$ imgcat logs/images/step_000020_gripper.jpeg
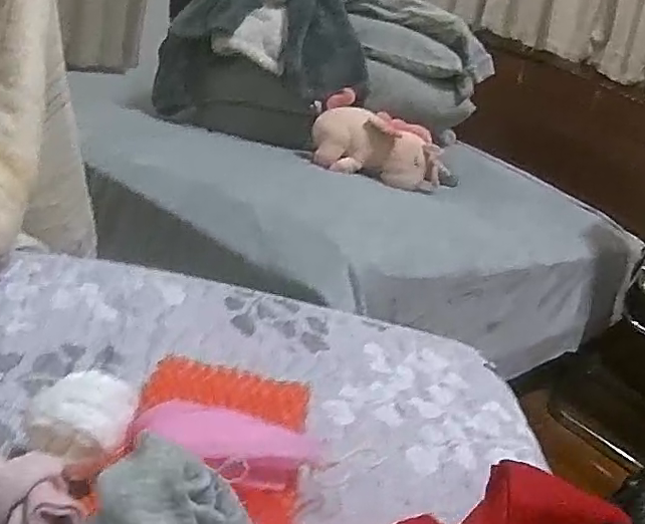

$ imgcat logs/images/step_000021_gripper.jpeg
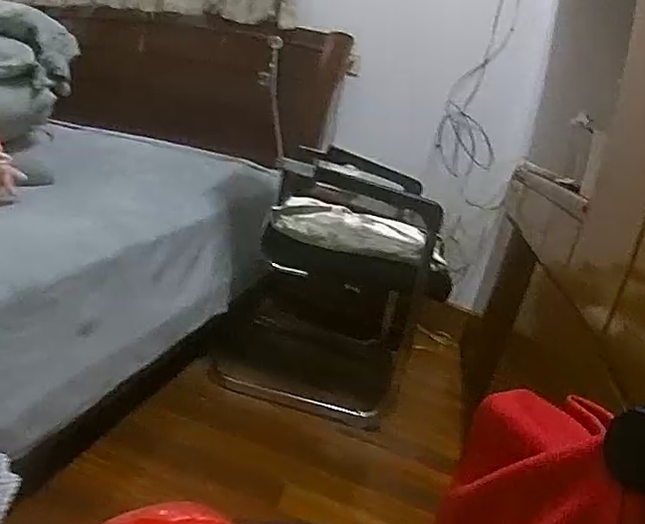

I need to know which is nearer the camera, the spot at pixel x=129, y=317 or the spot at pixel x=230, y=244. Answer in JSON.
{"estimate": "spot at pixel x=129, y=317"}
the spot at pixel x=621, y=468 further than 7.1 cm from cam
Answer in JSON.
{"estimate": true}
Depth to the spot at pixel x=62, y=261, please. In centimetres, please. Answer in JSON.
{"estimate_cm": 97.3}
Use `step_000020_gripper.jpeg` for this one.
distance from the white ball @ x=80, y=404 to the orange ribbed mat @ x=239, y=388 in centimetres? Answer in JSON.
{"estimate_cm": 11.0}
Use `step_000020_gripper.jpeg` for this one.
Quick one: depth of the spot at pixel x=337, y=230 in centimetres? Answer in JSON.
{"estimate_cm": 86.9}
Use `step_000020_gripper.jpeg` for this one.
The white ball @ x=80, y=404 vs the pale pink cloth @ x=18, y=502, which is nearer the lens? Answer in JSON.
{"estimate": "pale pink cloth"}
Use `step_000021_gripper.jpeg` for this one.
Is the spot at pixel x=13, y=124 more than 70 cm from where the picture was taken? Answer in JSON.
{"estimate": true}
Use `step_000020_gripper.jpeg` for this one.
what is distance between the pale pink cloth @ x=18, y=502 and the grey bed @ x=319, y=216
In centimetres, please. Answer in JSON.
{"estimate_cm": 73.0}
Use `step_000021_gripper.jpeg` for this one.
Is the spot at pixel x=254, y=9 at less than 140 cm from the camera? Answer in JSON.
{"estimate": false}
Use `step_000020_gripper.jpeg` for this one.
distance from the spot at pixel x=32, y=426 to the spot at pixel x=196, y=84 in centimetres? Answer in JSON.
{"estimate_cm": 139.7}
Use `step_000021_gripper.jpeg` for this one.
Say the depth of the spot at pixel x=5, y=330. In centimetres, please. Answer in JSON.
{"estimate_cm": 80.1}
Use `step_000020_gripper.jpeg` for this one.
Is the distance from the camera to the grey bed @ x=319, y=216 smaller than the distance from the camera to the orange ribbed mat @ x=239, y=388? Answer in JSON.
{"estimate": false}
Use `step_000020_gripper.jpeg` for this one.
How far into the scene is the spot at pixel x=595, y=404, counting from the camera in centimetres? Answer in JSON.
{"estimate_cm": 176.7}
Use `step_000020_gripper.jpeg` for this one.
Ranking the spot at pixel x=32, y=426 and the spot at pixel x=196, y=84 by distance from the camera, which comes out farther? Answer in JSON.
{"estimate": "spot at pixel x=196, y=84"}
